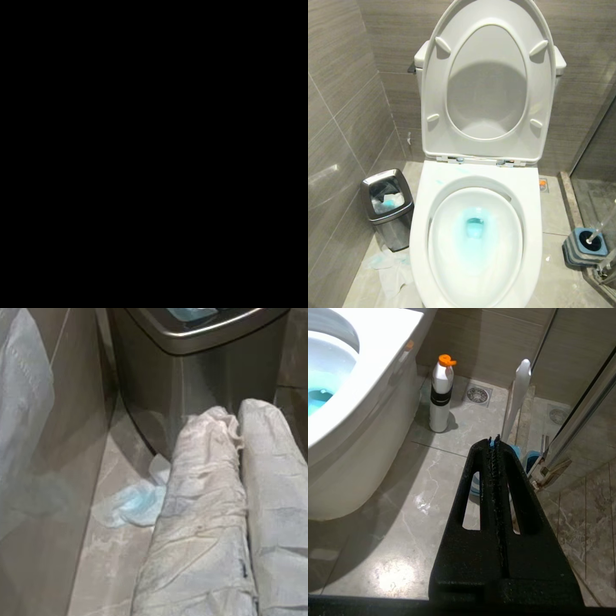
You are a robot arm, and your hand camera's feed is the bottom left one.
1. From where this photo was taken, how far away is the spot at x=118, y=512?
85.3 cm
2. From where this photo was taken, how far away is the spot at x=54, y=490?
69.4 cm
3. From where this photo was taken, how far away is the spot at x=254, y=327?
64.0 cm
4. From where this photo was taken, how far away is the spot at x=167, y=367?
67.5 cm
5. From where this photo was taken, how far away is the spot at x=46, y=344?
61.6 cm
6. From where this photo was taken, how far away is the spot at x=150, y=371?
72.2 cm
